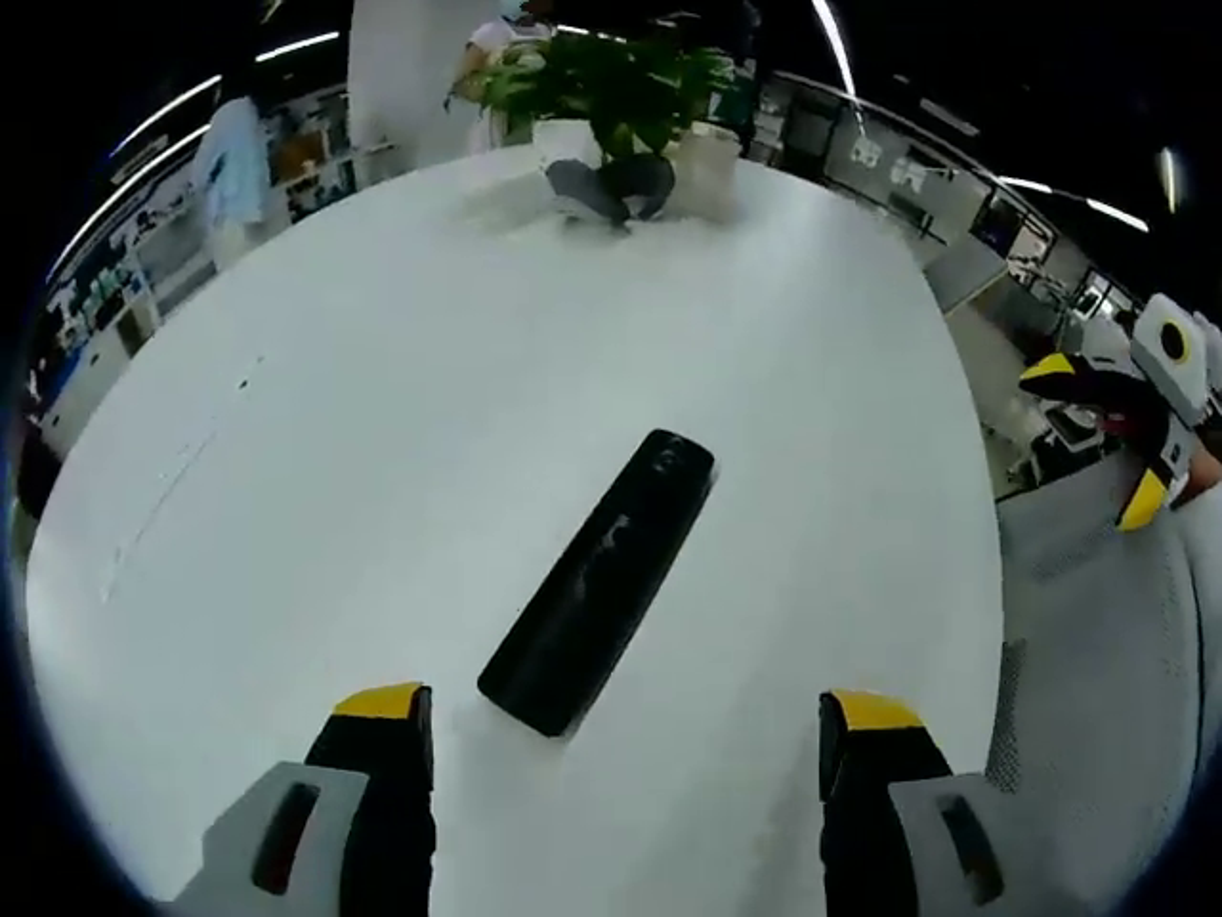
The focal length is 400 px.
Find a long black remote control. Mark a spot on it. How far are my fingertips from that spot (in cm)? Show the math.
Where the fingertips would meet: at (623, 648), depth ≈ 12.4 cm
Long black remote control: at (566, 640), depth ≈ 14.8 cm
Forward = object depth - fingertip depth = 14.8 - 12.4 = 2.4 cm
Right of the fingertips ≈ -2.3 cm
Down from the fingertips ≈ 0.7 cm
Total distance = sqrt(forward^2 + right^2 + down^2) = sqrt(2.4^2 + (-2.3)^2 + 0.7^2) = 3.4 cm
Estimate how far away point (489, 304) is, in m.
0.285
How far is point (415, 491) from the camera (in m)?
0.188
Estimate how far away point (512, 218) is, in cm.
40.3
